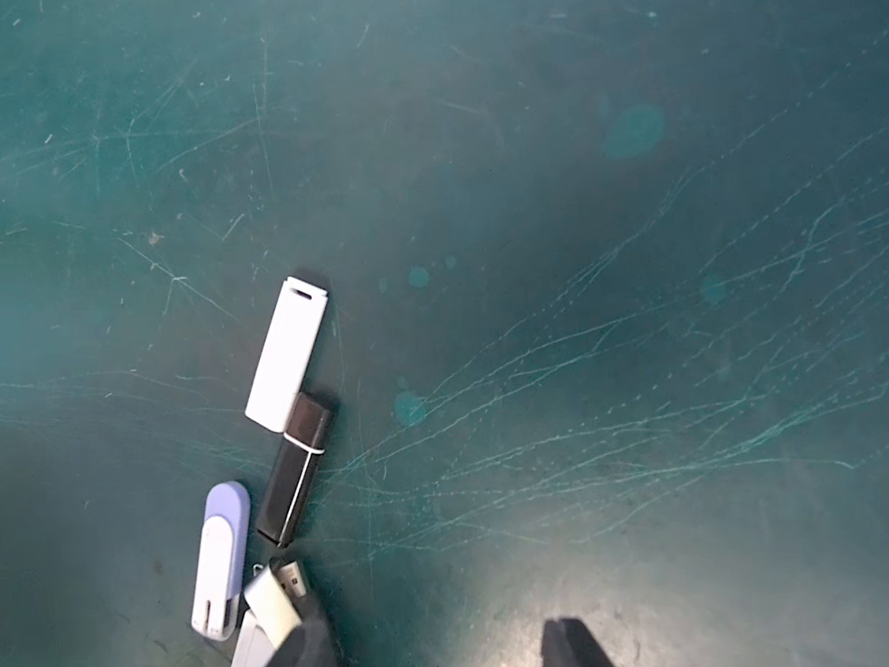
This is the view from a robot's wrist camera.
the white usb flash drive at (300, 300) offset left or right of the jaws (inches): left 2.0
gap fingertips the dark flash drive at (306, 435) (inches): 5.0
Up/down to aim the jaws at the white usb flash drive at (300, 300) (camera frame): up
